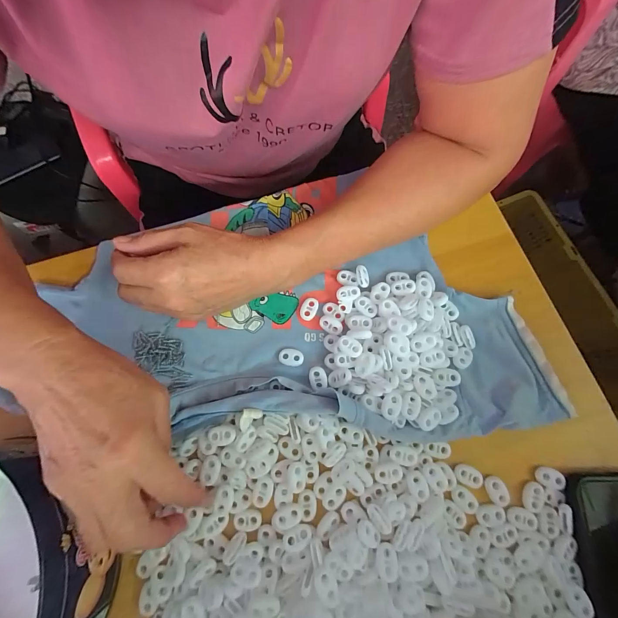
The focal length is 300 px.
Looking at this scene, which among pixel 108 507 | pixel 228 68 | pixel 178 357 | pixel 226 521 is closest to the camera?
pixel 108 507

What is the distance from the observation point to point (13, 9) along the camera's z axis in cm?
15.8

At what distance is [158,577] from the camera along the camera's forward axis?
23.4 cm

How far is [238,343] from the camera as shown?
288mm

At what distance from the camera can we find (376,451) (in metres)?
0.258

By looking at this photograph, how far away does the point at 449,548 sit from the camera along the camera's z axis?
22.9 centimetres

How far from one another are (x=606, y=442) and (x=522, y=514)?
0.341 feet

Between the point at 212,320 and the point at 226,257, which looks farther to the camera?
the point at 212,320

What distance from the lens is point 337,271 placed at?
30.4 cm

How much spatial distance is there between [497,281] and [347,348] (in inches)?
7.73

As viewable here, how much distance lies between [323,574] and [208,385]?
16.7 cm

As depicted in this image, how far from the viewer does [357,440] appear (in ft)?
0.830

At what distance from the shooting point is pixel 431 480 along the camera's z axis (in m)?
0.244

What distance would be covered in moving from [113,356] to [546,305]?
14.95 inches

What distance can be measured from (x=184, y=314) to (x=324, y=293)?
12.8 centimetres

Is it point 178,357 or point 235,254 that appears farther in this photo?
point 178,357

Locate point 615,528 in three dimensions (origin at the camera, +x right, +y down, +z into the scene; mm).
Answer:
(275, 197, 273)

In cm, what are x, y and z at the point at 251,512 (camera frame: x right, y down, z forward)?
(-4.7, 16.6, 24.8)

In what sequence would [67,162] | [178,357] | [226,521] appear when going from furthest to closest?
[67,162] → [178,357] → [226,521]

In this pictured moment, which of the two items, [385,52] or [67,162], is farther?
[67,162]

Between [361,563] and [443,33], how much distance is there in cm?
37.2

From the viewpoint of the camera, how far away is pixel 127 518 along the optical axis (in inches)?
7.52

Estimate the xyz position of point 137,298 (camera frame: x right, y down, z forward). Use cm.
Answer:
(-14.2, -0.9, 25.2)
